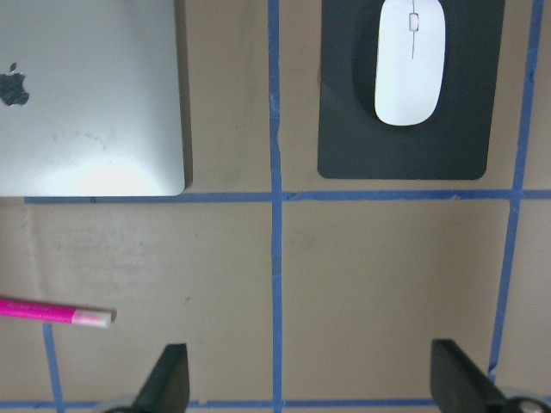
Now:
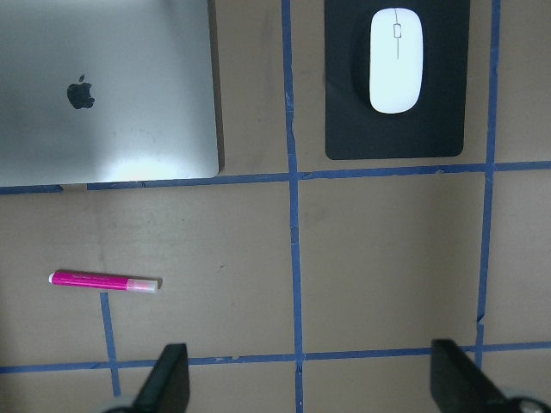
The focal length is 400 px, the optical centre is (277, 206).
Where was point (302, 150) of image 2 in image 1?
[289, 165]
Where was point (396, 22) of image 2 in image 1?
[413, 11]
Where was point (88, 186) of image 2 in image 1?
[25, 200]
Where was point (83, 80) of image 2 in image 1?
[14, 70]
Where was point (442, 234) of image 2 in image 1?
[452, 271]
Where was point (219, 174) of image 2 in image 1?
[185, 191]
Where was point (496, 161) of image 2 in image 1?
[524, 187]
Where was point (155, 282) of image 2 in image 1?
[107, 315]
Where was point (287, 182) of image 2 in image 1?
[269, 203]
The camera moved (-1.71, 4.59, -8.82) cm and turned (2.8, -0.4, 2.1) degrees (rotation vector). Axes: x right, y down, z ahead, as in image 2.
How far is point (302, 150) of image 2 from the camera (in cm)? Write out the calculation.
Same point in image 1: (289, 165)
Lens distortion: small
With the camera's turn undone = (289, 165) rotated by (-2.8, 0.4, -2.1) degrees = (291, 184)
Shift in y = 184 - 150 = 34 px
Pixels from centre = 184 - 206 = -22 px
Depth = (focal length × move down - pixels from centre × move ahead) / shift = (400 × 4.59 - (-22) × (-8.82)) / 34 = (1836 - 194.04) / 34 = 1641.96 / 34 = 48.3 cm
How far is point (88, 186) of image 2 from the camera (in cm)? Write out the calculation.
Same point in image 1: (25, 200)
Lens distortion: small
With the camera's turn undone = (25, 200) rotated by (-2.8, 0.4, -2.1) degrees = (29, 229)
Shift in x = 29 - 88 = -59 px
Pixels from centre = 29 - 277 = -248 px
Depth = (focal length × move right - pixels from centre × move ahead) / shift = (400 × (-1.71) - (-248) × (-8.82)) / (-59) = (-684 - 2187.36) / (-59) = -2871.36 / (-59) = 48.7 cm
